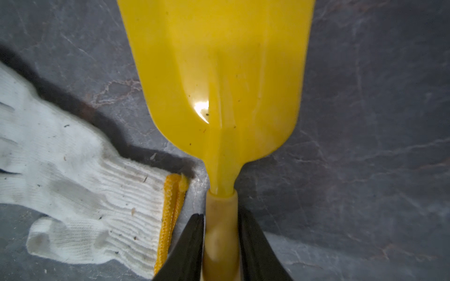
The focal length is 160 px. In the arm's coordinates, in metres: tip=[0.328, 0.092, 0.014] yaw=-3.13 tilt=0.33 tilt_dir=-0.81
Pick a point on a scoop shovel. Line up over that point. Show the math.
Scoop shovel: at (219, 73)
Spot straight below the gripper: (222, 225)
Offset right in the image ≈ -0.002 m
Offset up in the image ≈ 0.081 m
Image right, in the arm's axes = (cos(yaw), sin(yaw)) = (cos(-3.13), sin(-3.13)) = (-1.000, -0.012)
Image up, in the arm's axes = (-sin(yaw), cos(yaw)) = (0.012, -1.000)
Move = offset right * image right + offset up * image up = -0.002 * (-1.000, -0.012) + 0.081 * (0.012, -1.000) = (0.003, -0.081) m
Goal = tip + move = (0.328, 0.092) + (0.003, -0.081) = (0.331, 0.011) m
Length of the move = sqrt(0.003^2 + (-0.081)^2) = 0.081 m
Already lined up (within 0.02 m)? 0.081 >= 0.02, so no
